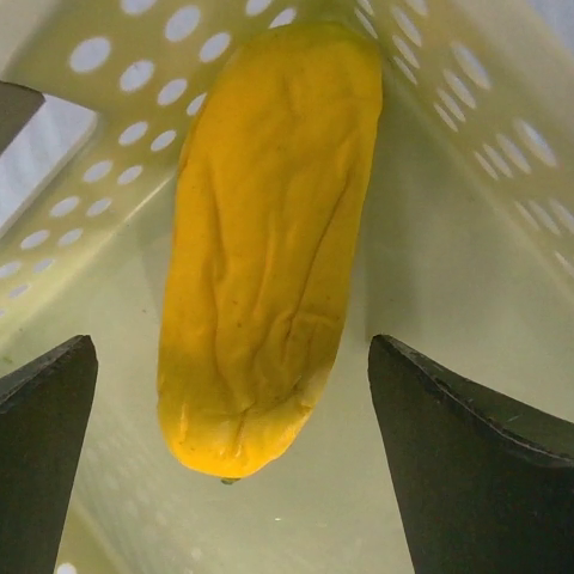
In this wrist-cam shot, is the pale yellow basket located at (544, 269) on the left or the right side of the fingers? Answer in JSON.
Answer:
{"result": "right"}
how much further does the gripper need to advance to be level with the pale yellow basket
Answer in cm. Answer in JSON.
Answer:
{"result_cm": 1.0}
